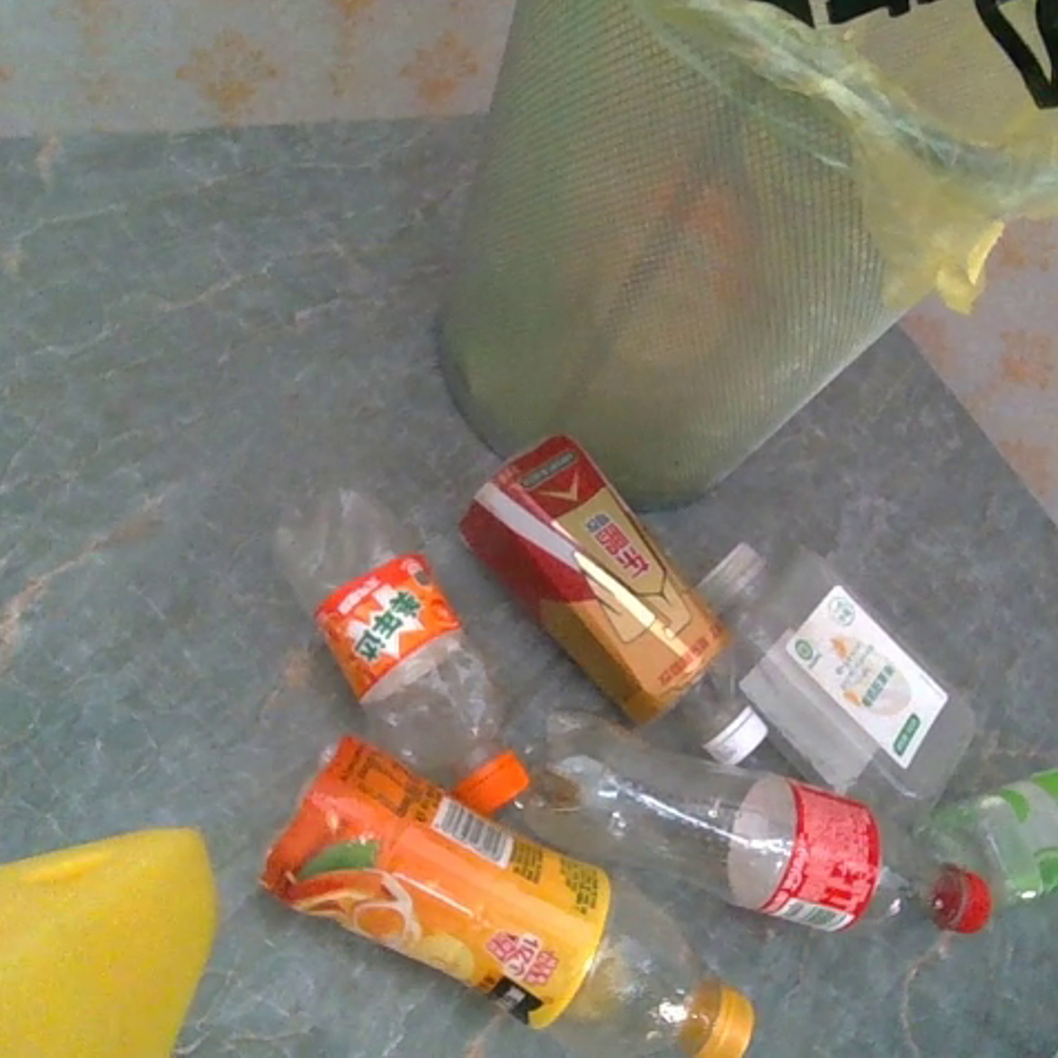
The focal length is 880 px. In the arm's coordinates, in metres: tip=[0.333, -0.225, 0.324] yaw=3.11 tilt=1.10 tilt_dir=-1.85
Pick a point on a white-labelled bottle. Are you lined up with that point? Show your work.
White-labelled bottle: pixel (1012, 834)
Spot straight below the gripper: (288, 1034)
Offset right in the picture ≈ 0.331 m
Offset up in the picture ≈ 0.097 m
Picture right, in the arm's axes = (cos(yaw), sin(yaw)) = (cos(3.11), sin(3.11)) = (-1.000, 0.032)
Picture up, in the arm's axes = (-sin(yaw), cos(yaw)) = (-0.032, -1.000)
Move = offset right × picture right + offset up × picture up = 0.331 × (-1.000, 0.032) + 0.097 × (-0.032, -1.000) = (-0.334, -0.086) m
New position = tip + move = (0.333, -0.225) + (-0.334, -0.086) = (-0.001, -0.311) m
Length of the move = √((-0.334)² + (-0.086)²) = 0.345 m
Lined up (within 0.02 m)? 0.345 ≥ 0.02, so no
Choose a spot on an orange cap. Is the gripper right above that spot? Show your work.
Orange cap: pixel (493, 785)
Spot straight below the gripper: (288, 1034)
Offset right in the picture ≈ 0.060 m
Offset up in the picture ≈ 0.092 m
Picture right, in the arm's axes = (cos(yaw), sin(yaw)) = (cos(3.11), sin(3.11)) = (-1.000, 0.032)
Picture up, in the arm's axes = (-sin(yaw), cos(yaw)) = (-0.032, -1.000)
Move = offset right × picture right + offset up × picture up = 0.060 × (-1.000, 0.032) + 0.092 × (-0.032, -1.000) = (-0.063, -0.090) m
New position = tip + move = (0.333, -0.225) + (-0.063, -0.090) = (0.270, -0.315) m
Length of the move = √((-0.063)² + (-0.090)²) = 0.110 m
Lined up (within 0.02 m)? 0.110 ≥ 0.02, so no
